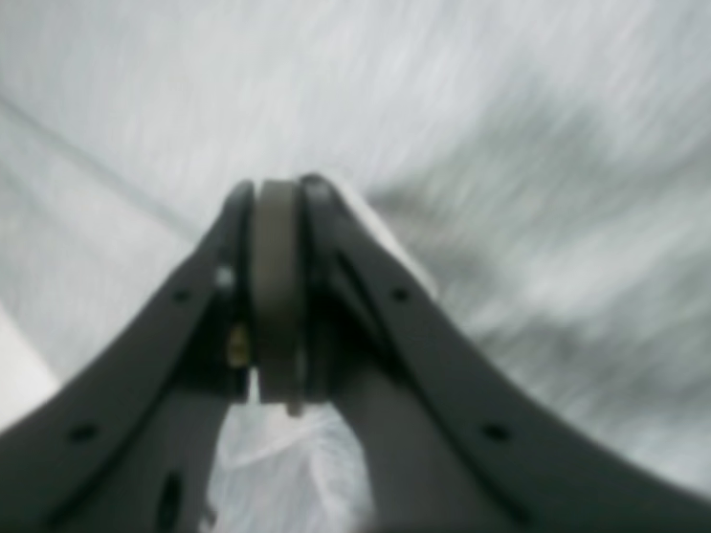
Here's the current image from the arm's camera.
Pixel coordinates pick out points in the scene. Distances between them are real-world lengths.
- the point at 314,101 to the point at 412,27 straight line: 5.9 cm
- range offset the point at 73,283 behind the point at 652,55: 12.7 cm
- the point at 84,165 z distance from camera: 34.5 cm
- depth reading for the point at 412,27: 24.6 cm
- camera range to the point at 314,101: 26.6 cm
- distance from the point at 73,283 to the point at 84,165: 8.4 cm
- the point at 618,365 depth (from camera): 19.5 cm
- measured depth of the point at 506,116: 22.1 cm
